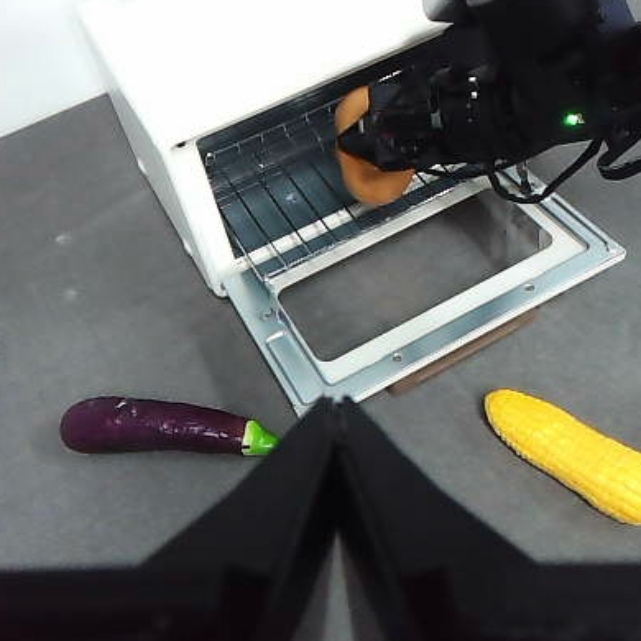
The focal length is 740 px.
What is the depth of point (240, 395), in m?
0.604
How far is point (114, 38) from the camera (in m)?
0.573
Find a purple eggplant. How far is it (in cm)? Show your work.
Position in the image: (109, 424)
Edge pixels: (61, 424), (262, 426)
Span in the image = √((262 − 61)² + (426 − 424)²) = 201 px
Real span ≈ 15.3 cm
Distance from the camera = focal length × real span / span in the image = 740 × 15.3 / 201 = 56.3 cm
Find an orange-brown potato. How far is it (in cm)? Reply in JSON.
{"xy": [375, 186], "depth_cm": 60.2}
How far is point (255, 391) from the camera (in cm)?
60.4
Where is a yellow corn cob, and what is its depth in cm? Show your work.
Position in the image: (620, 482)
Edge pixels: (562, 480), (590, 428)
Span in the image = √((590 − 562)² + (480 − 428)²) = 59 px
Real span ≈ 4.0 cm
Distance from the camera = focal length × real span / span in the image = 740 × 4.0 / 59 = 50.2 cm
